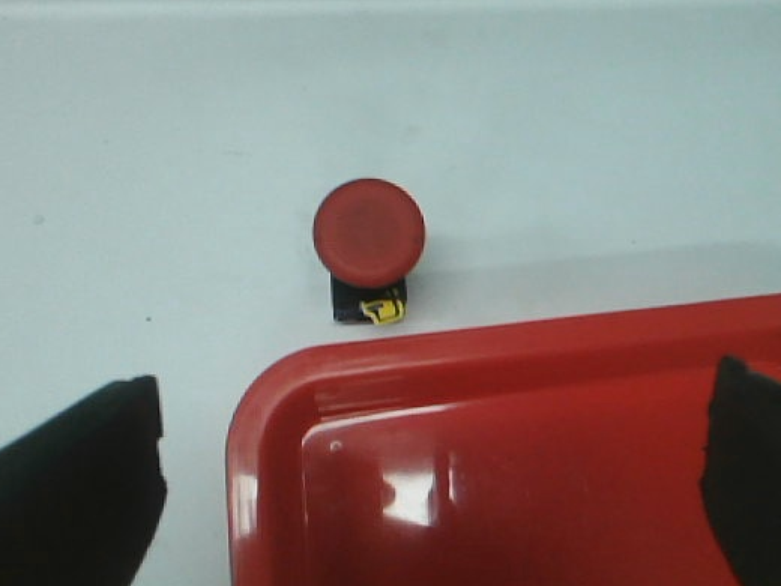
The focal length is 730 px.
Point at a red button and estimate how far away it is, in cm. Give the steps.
Pixel: (370, 232)
Endpoints: (316, 251), (422, 251)
Apparent size = 422 - 316 = 106 px
True size ≈ 3.6 cm
Distance = focal length × true size / apparent size = 730 × 3.6 / 106 = 24.8 cm
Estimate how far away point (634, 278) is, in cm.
33.7
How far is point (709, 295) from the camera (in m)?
0.338
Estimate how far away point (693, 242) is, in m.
0.346
